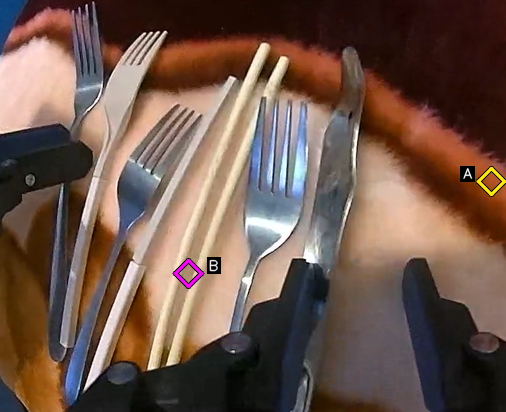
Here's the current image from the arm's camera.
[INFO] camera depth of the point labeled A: 11 cm
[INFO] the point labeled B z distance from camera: 15 cm
